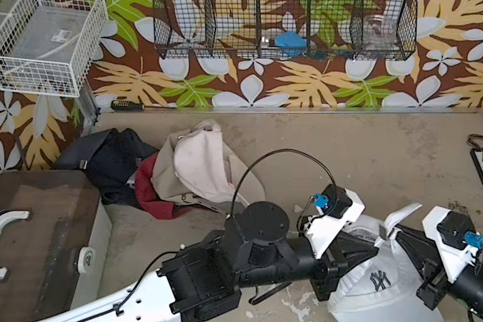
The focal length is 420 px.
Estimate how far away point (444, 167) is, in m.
1.106
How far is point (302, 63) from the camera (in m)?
1.158
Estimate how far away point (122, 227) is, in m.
0.997
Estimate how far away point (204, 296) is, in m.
0.484
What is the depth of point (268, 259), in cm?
49.5
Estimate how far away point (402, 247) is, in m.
0.598
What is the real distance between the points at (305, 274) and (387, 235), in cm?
13.0
